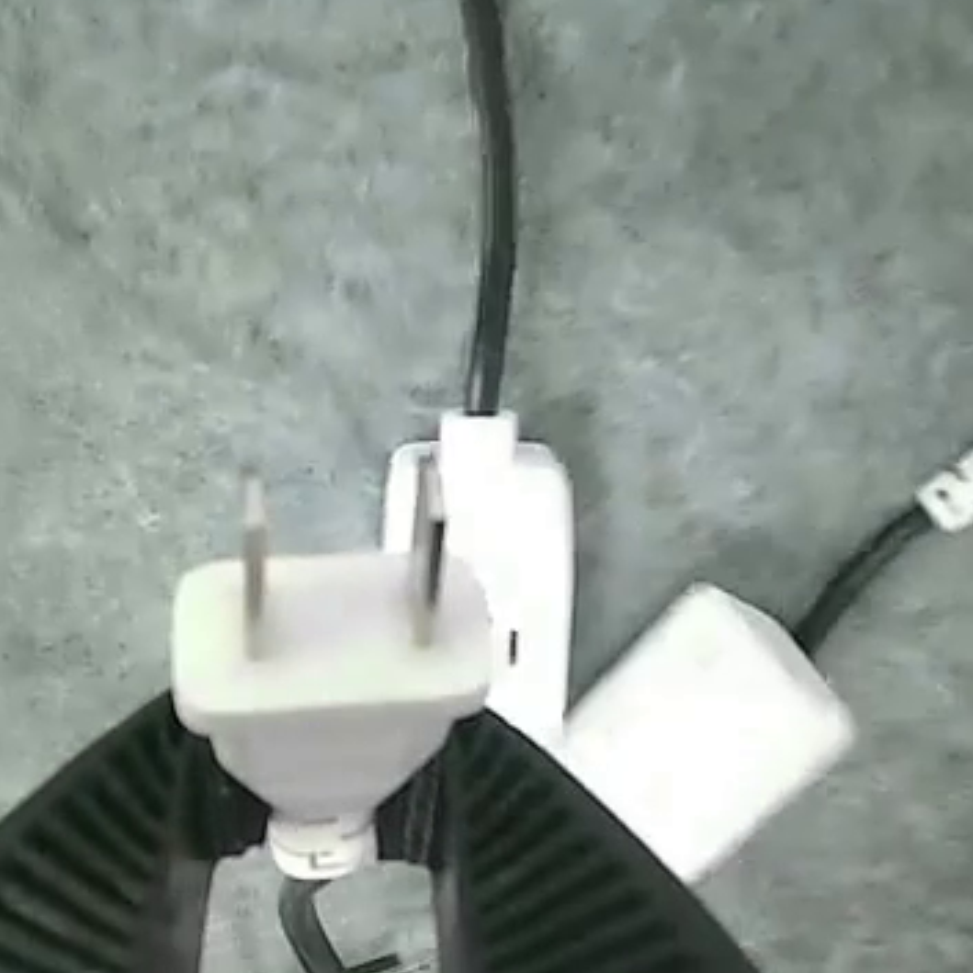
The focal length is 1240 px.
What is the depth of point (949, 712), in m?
0.226
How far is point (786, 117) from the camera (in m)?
0.200
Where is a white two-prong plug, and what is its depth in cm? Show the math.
Location: (326, 671)
Endpoints: (174, 692), (489, 658)
Size in the image = sqrt((489 - 174)^2 + (692 - 658)^2) = 317 px
Real size ≈ 2.6 cm
Depth = focal length * real size / size in the image = 1240 * 2.6 / 317 = 10.2 cm
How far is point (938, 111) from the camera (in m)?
0.199
